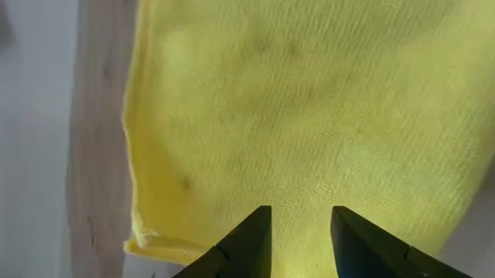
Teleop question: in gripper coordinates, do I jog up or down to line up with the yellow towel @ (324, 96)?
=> Up
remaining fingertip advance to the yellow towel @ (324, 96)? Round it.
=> About 3 cm
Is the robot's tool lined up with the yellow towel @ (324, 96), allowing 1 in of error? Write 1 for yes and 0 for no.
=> 0
